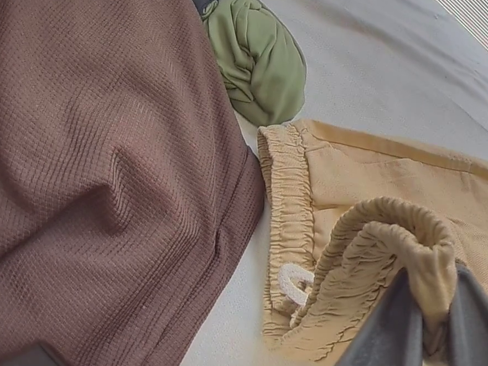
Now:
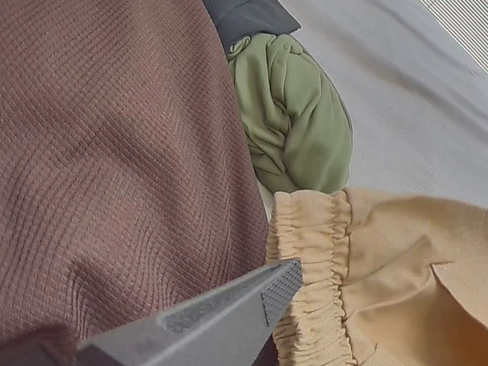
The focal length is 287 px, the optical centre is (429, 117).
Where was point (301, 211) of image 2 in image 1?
moved
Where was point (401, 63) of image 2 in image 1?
[358, 11]
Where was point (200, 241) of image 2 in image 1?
[193, 142]
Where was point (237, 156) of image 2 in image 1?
[215, 89]
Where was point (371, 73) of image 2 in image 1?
[328, 21]
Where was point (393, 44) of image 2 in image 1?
out of view
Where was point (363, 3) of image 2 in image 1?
out of view
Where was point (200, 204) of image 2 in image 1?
[192, 118]
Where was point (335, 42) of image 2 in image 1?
out of view
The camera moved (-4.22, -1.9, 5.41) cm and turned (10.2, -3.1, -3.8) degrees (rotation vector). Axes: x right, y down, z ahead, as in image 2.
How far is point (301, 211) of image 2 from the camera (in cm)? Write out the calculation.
In image 1: it moved, so can't triangulate
Estimated depth ≈ 10.9 cm
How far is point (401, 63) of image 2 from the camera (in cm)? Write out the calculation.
In image 1: (358, 11)
Lens distortion: too large to triangulate
Estimated depth ≈ 45.0 cm
